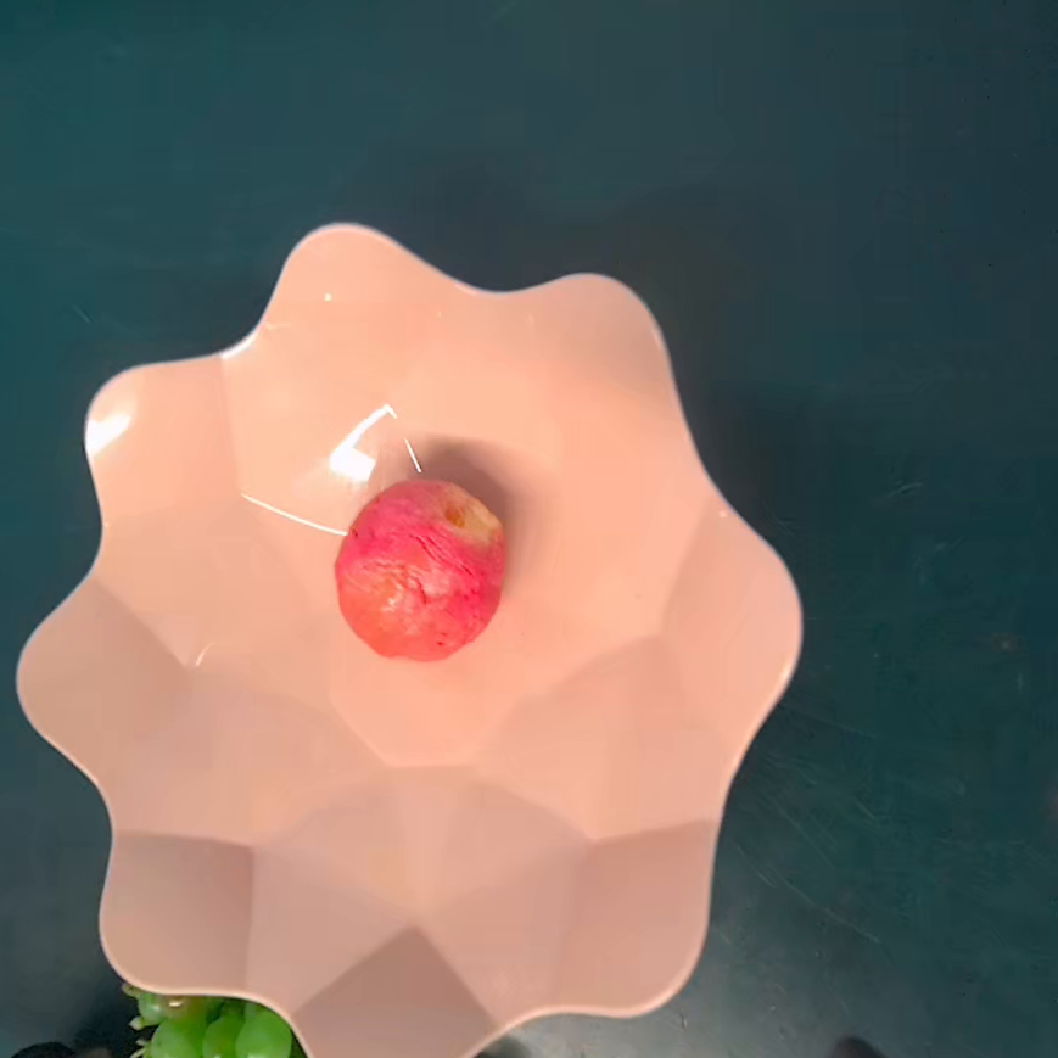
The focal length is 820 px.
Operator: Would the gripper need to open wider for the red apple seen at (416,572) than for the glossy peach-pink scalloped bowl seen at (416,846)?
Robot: No
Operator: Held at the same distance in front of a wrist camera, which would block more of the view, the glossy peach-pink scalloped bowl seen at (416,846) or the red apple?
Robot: The glossy peach-pink scalloped bowl
